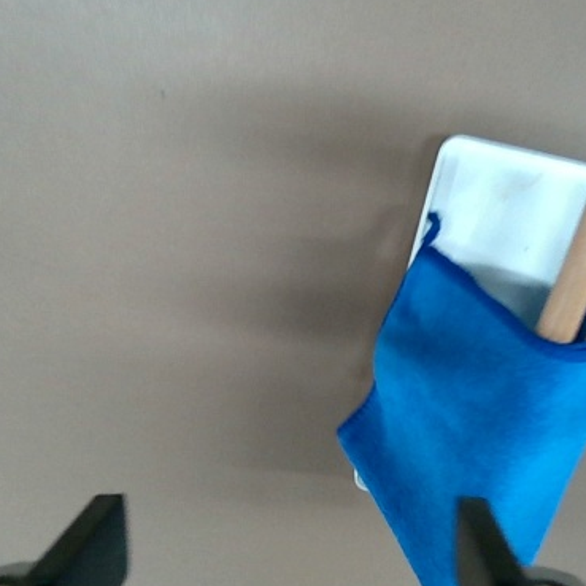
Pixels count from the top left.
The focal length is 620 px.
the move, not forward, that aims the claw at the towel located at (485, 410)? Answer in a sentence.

Pointing the fingers straight at the towel located at (485, 410) calls for a shift of 83 mm right and 4 mm up.

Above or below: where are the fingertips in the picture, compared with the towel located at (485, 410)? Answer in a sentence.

In the picture, the fingertips are below the towel located at (485, 410).

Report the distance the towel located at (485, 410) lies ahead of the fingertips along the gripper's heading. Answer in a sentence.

Moving straight along its axis, the tool tip reaches the level of the towel located at (485, 410) after 122 mm.

